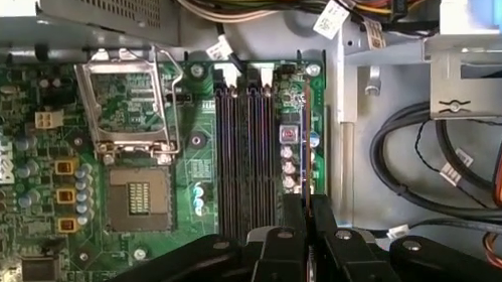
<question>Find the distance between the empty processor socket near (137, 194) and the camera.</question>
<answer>252 millimeters</answer>
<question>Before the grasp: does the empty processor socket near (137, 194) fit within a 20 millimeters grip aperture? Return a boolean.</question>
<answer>false</answer>
